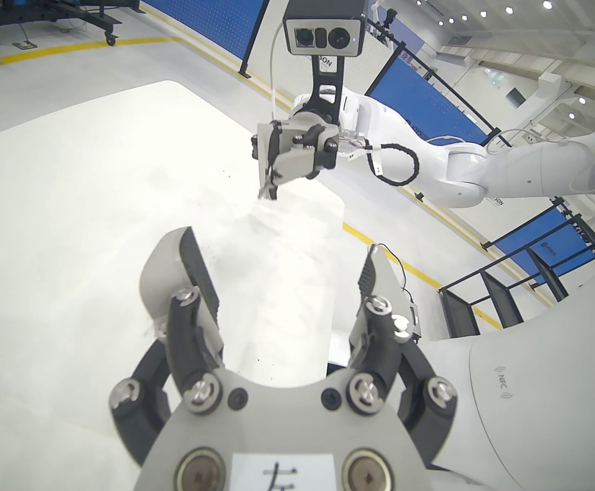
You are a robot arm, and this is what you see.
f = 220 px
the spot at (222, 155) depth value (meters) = 0.50
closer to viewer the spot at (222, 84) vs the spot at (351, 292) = spot at (351, 292)
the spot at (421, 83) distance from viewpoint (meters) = 2.46
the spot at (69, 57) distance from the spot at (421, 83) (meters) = 3.32
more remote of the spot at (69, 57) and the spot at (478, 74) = spot at (478, 74)
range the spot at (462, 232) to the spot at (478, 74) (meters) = 2.63
